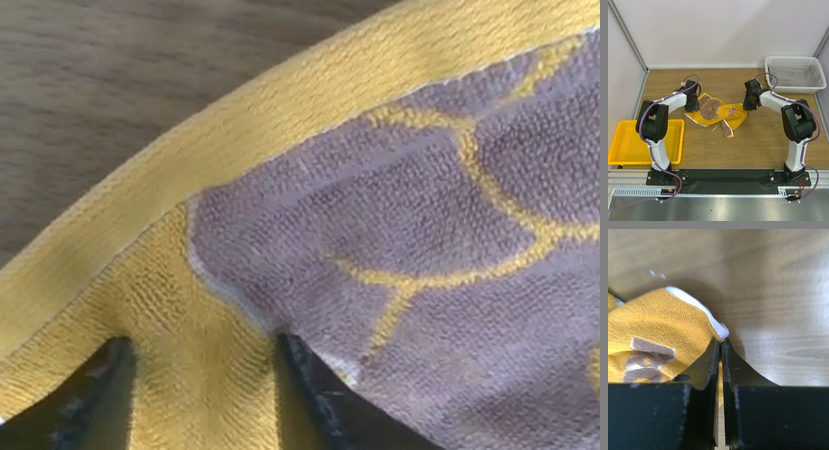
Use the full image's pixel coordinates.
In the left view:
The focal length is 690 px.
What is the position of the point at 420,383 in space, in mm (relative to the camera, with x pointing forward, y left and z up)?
(159, -26, -36)

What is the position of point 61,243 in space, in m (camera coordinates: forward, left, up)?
(0.131, 0.048, -0.004)

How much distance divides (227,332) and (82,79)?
59 mm

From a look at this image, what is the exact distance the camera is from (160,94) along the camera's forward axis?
131mm

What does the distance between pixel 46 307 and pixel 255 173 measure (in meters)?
0.051

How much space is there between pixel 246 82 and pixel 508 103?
49 mm

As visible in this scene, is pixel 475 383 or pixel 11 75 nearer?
pixel 11 75

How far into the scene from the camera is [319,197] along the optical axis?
138 mm

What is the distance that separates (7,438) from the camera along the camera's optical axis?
84 millimetres

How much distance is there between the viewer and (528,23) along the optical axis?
0.412 ft

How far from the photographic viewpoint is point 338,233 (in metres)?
0.142

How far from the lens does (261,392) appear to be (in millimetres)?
151

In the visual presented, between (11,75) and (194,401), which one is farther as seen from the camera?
(194,401)

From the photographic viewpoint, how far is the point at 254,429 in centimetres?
15.3

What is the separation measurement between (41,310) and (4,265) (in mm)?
13

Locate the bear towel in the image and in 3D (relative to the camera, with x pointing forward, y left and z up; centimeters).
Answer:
(487, 176), at (14.2, -3.6, 0.9)

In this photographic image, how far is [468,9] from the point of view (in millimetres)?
124
